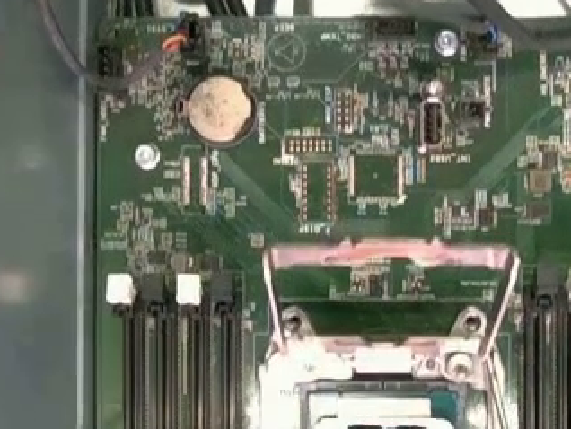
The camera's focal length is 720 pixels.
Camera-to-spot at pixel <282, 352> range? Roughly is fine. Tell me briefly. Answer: 9in.
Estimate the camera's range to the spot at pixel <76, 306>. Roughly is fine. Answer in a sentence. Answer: It's about 9in away.
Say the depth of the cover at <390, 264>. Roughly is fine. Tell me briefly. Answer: Close to 9in.
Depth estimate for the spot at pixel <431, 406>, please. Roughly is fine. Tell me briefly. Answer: Somewhere near 8in.
